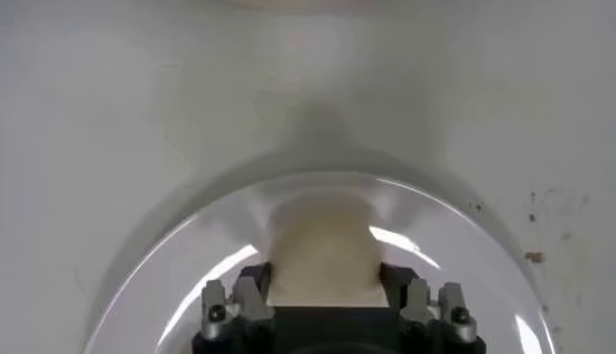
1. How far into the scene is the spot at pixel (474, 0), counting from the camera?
27.7 cm.
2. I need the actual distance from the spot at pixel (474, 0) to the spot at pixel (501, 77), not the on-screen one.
6.2 cm.
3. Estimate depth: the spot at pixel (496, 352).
24.6 cm.
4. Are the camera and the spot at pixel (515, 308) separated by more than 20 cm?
Yes.
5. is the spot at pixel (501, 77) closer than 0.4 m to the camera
Yes.
